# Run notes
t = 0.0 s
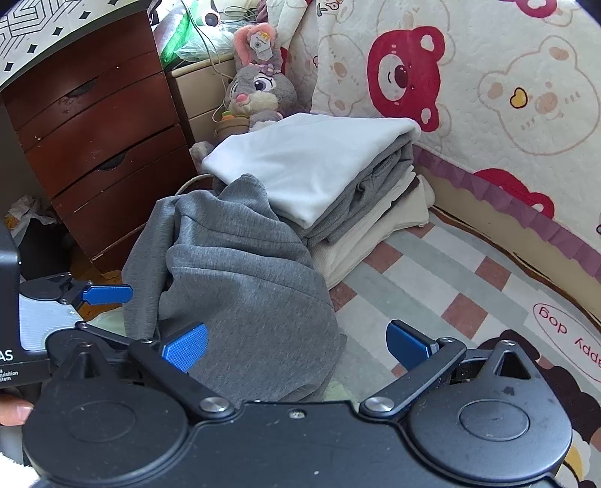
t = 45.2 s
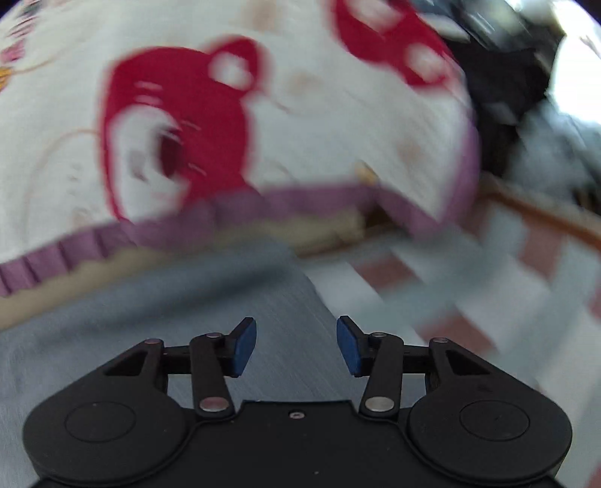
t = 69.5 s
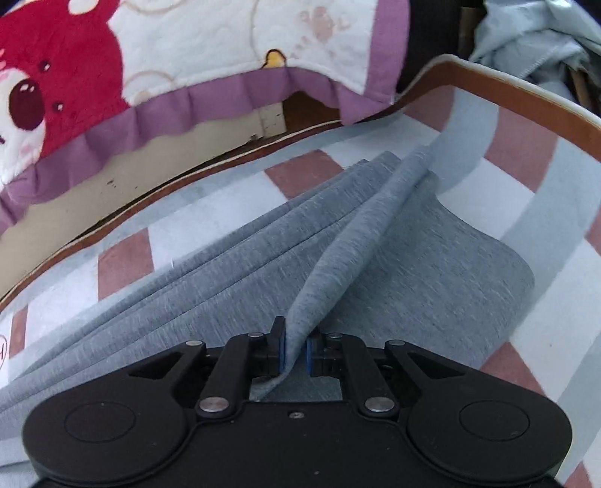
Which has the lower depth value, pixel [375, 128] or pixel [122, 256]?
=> I'd say pixel [122, 256].
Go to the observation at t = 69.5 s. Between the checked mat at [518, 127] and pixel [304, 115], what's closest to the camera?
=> the checked mat at [518, 127]
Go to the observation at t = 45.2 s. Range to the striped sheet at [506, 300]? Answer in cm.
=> I'd say 27.3 centimetres.
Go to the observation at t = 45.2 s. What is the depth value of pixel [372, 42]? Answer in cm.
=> That's 24.1 centimetres.
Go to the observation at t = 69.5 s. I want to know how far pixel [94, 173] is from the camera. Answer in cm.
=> Approximately 21.3 centimetres.
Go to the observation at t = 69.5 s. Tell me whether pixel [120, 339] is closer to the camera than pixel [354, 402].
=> no
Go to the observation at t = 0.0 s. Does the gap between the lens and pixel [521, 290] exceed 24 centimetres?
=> yes
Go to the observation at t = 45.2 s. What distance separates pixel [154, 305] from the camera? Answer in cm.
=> About 27.1 centimetres.
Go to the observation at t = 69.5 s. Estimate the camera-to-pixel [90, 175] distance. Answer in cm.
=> Maybe 20.9 centimetres.
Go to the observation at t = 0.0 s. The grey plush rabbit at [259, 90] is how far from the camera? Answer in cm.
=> Maybe 65.0 centimetres.
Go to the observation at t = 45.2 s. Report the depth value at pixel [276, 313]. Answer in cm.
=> I'd say 29.2 centimetres.
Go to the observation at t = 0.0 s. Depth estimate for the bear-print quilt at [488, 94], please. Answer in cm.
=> It's roughly 34.7 centimetres from the lens.
